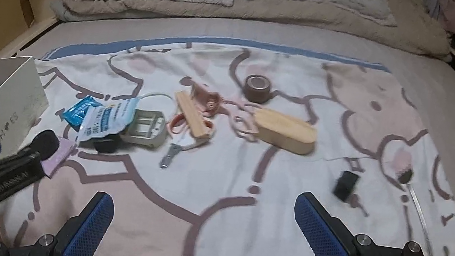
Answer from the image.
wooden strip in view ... yes
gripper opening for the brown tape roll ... 40 mm
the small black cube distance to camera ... 192 mm
